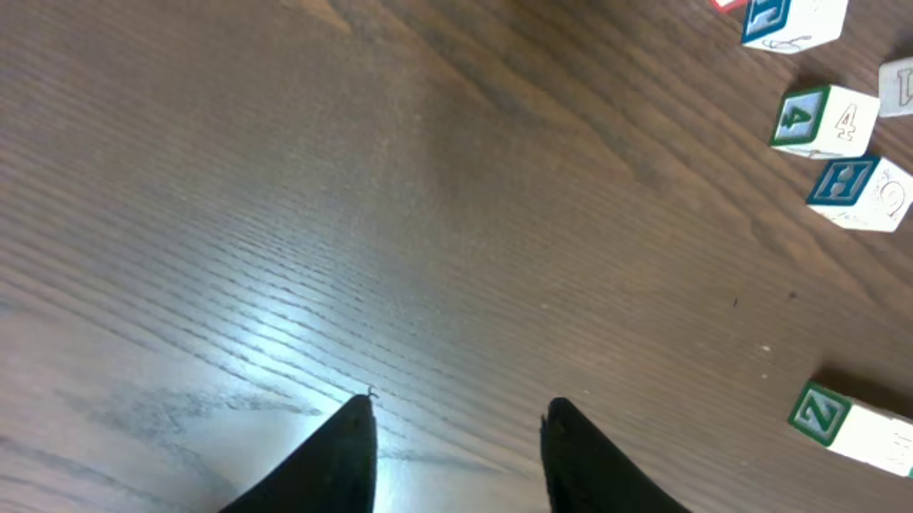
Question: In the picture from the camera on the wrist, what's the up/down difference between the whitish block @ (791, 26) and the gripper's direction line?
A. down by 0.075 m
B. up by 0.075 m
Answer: B.

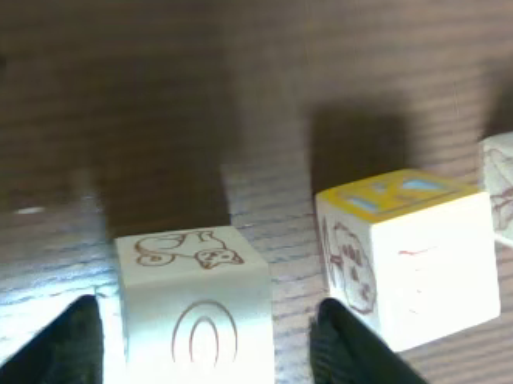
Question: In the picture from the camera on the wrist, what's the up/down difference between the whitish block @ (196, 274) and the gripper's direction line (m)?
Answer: up by 0.006 m

